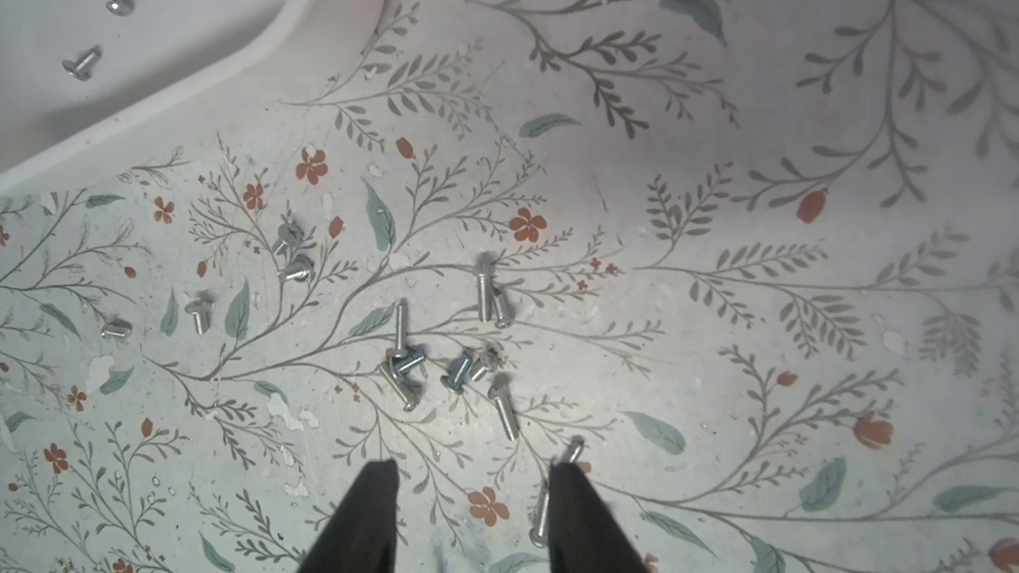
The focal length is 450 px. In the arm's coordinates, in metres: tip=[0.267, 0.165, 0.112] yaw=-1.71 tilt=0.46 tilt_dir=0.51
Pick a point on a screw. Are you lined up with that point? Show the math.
Screw: pixel (499, 394)
Where the gripper would land: (541, 336)
Gap right in the image ≈ -0.017 m
Gap up in the image ≈ -0.024 m
Image right, in the arm's axes = (cos(yaw), sin(yaw)) = (cos(-1.71), sin(-1.71)) = (-0.139, -0.990)
Image up, in the arm's axes = (-sin(yaw), cos(yaw)) = (0.990, -0.139)
Move = gap right * image right + gap up * image up = -0.017 * (-0.139, -0.990) + (-0.024) * (0.990, -0.139) = (-0.021, 0.020) m
Goal = tip + move = (0.267, 0.165) + (-0.021, 0.020) = (0.246, 0.185) m
Distance to move = sqrt((-0.021)^2 + 0.020^2) = 0.029 m
Lined up (within 0.02 m)? 0.029 >= 0.02, so no
